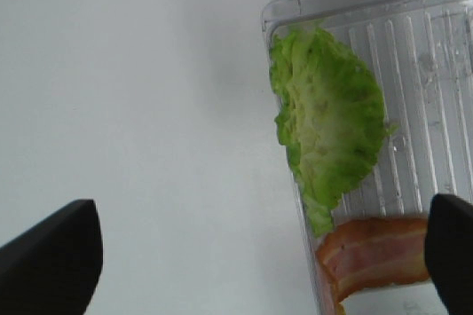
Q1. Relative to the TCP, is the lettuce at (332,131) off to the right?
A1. yep

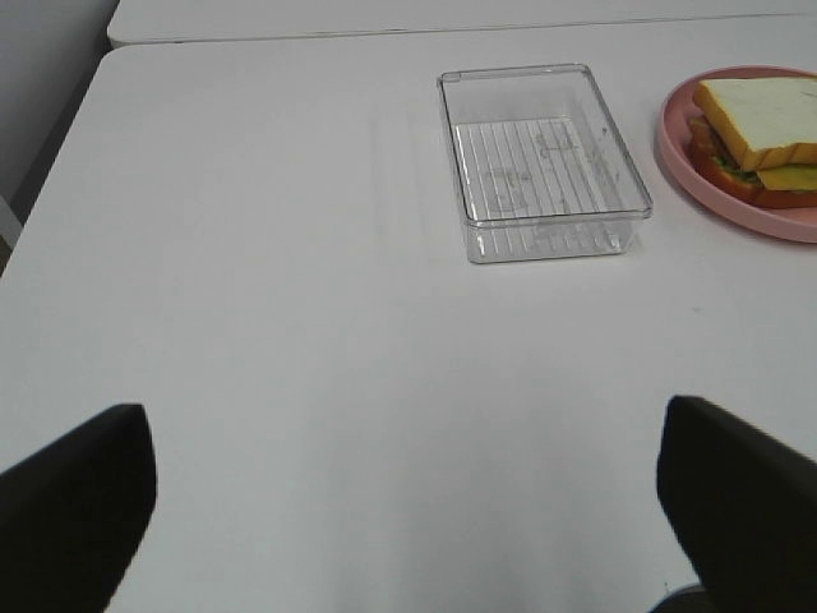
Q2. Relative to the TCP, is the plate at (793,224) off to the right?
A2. yep

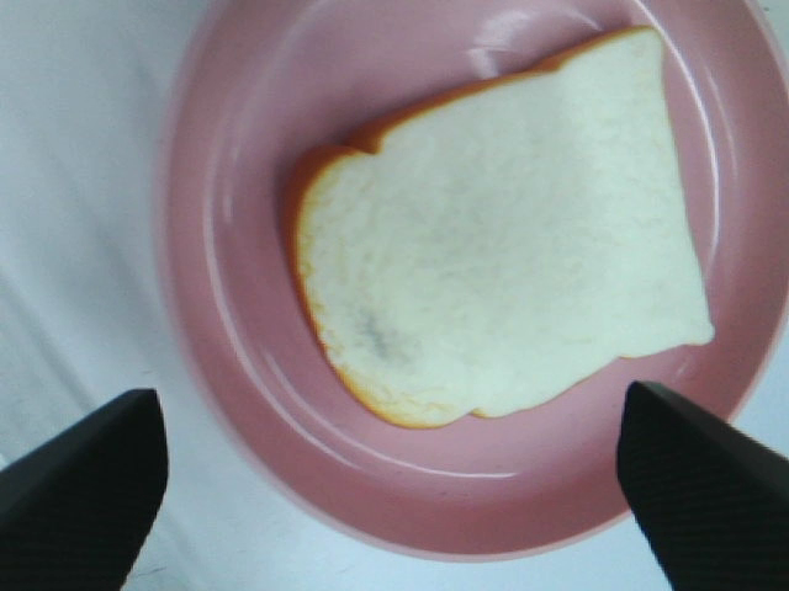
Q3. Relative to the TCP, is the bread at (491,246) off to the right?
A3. yep

